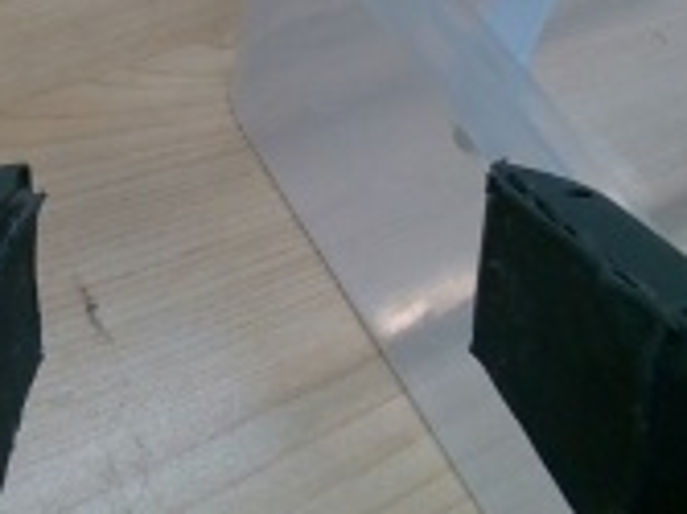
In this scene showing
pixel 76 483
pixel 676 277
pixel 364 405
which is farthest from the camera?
pixel 364 405

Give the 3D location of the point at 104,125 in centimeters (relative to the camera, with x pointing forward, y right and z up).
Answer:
(23.8, -6.6, 3.6)

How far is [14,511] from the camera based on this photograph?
0.191 metres

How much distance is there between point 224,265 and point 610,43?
0.144 m

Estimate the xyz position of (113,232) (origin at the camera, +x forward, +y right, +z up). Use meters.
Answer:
(0.225, -0.060, 0.006)

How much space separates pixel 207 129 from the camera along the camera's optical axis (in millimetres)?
245

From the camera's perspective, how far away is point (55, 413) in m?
0.202

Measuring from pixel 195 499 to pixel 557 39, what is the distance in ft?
0.581

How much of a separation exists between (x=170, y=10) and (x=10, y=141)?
0.066m

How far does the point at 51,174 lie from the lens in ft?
0.749

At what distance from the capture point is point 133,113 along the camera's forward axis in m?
0.242

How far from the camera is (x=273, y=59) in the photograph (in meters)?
0.226

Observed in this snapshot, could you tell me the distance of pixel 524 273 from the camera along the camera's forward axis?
0.097 metres

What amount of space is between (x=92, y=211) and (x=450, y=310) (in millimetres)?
95

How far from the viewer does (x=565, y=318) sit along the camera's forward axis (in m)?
0.090

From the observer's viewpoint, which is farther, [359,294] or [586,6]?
[586,6]

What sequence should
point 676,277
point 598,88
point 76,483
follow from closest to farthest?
point 676,277
point 76,483
point 598,88

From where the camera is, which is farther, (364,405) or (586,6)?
(586,6)

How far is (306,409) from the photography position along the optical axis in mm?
218

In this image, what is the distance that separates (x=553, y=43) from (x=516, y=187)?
0.657 feet

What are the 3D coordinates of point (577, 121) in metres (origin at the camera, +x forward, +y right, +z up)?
(0.274, 0.066, 0.040)

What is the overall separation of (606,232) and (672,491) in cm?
2.3

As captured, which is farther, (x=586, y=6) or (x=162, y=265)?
(x=586, y=6)
